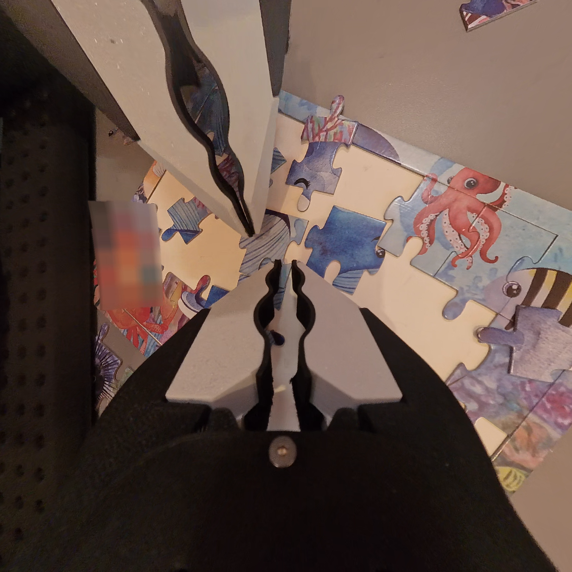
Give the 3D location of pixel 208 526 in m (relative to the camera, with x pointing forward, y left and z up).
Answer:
(0.040, 0.013, -0.040)

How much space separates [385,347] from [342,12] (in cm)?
22.1

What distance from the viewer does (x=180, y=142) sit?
98mm

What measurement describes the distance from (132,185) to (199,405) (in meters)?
0.209

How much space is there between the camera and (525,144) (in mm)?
126

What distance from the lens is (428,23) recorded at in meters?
0.145

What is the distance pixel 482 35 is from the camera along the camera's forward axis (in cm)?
13.6

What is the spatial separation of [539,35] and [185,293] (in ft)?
0.840

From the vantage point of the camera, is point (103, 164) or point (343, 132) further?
point (103, 164)

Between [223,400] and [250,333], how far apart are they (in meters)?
0.024

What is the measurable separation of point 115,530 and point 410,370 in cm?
7.4

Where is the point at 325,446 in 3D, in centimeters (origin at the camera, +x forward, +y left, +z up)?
(5.0, -0.8, -3.4)

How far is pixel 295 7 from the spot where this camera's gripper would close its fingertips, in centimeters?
18.6

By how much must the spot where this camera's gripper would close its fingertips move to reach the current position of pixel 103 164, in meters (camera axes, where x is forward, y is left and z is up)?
(0.060, 0.162, 0.093)

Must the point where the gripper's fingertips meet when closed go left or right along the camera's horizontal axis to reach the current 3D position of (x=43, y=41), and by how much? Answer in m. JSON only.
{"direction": "left", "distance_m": 0.076}

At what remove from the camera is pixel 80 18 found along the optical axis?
74 mm

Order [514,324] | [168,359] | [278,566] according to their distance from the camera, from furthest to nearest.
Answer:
1. [514,324]
2. [168,359]
3. [278,566]

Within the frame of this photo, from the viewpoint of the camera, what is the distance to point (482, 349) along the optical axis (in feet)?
0.406

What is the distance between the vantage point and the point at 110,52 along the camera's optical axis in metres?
0.079

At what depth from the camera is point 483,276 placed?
126 millimetres

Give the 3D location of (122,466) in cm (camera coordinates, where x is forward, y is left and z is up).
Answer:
(5.0, 3.4, -3.8)

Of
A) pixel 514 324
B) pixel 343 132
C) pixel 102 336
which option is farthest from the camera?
pixel 102 336

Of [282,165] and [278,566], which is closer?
[278,566]

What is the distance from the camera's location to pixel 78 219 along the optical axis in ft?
0.656

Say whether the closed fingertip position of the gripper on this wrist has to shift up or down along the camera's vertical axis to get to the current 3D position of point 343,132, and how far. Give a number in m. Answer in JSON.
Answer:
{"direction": "up", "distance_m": 0.083}

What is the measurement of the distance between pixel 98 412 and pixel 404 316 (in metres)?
0.236

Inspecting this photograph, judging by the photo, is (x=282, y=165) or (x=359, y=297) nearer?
(x=359, y=297)
